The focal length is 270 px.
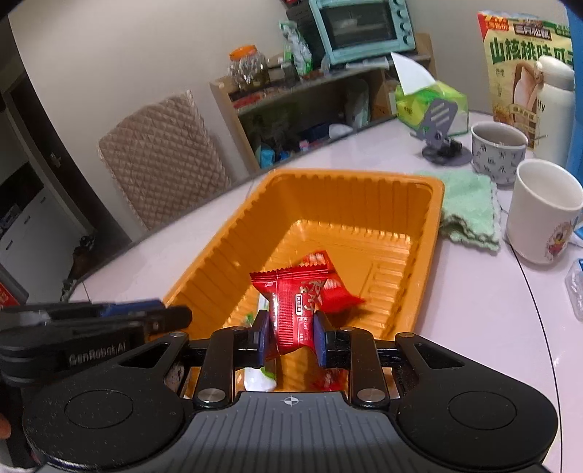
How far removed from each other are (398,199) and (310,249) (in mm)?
117

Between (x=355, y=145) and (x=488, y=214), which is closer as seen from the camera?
(x=488, y=214)

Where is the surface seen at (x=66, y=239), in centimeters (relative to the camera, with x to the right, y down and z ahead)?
(-233.6, -13.0, 212.7)

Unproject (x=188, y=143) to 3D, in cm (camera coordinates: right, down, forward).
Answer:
(-38.5, -41.0, 92.2)

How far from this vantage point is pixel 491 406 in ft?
0.14

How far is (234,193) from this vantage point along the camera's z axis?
0.48m

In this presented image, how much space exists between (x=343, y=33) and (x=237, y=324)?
1.07 metres

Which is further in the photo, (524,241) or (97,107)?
(97,107)

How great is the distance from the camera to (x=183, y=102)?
83.4 cm

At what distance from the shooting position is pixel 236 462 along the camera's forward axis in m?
0.04

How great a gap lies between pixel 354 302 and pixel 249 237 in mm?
145

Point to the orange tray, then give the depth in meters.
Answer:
(424, 233), 0.202 meters

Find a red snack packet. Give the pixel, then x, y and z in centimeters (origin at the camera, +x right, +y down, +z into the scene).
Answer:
(291, 309), at (0.0, 3.0, 14.0)

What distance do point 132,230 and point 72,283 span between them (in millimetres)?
1368

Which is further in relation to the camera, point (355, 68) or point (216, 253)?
point (355, 68)

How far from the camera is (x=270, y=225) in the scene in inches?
13.12

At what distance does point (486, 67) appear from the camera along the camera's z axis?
625 mm

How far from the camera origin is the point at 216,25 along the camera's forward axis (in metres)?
0.84

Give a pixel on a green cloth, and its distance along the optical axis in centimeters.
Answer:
(470, 209), 25.2 centimeters

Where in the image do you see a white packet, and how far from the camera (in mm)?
(257, 380), 203 mm

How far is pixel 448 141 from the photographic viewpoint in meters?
0.38
